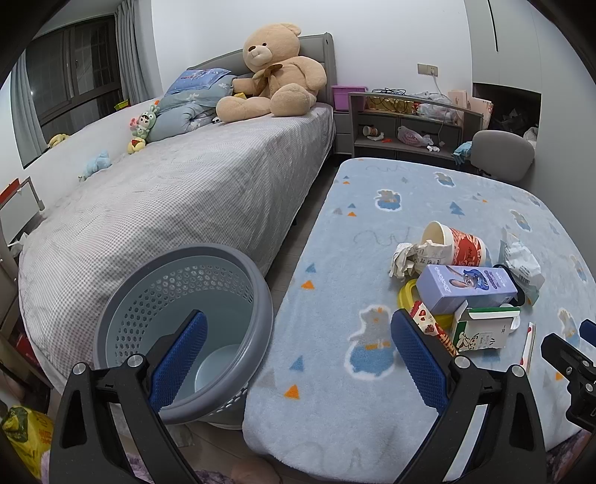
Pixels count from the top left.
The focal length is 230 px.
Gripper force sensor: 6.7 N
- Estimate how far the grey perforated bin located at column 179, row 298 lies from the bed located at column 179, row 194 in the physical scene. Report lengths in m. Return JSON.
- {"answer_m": 0.214}
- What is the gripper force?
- 6.7 N
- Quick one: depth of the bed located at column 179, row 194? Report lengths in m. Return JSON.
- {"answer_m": 0.420}
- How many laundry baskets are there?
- Just one.
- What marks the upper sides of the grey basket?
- Its upper sides are perforated with many small holes.
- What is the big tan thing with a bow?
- It is a large teddy bear.
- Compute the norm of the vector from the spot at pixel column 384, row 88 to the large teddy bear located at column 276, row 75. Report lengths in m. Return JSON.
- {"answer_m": 0.850}
